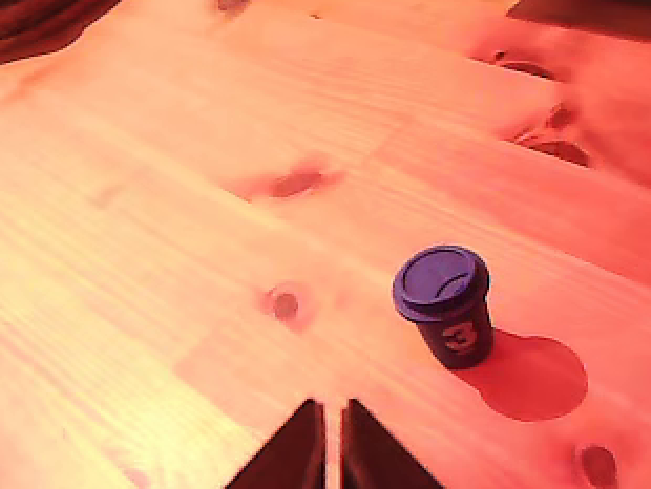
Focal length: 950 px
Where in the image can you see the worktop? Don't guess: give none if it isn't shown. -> (158, 204)
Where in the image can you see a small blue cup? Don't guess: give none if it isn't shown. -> (444, 307)
